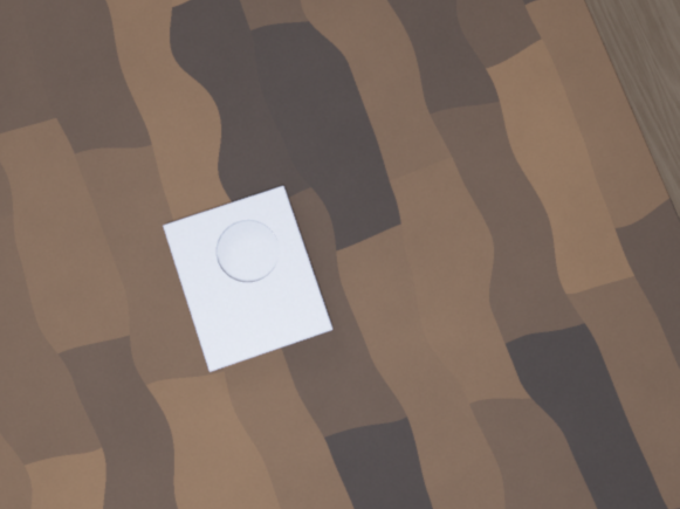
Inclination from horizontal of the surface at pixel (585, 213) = 0°
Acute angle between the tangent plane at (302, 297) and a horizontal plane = 0°
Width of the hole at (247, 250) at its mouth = 3.0cm
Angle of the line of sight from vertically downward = 8°
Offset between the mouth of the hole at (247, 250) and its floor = 0.4cm
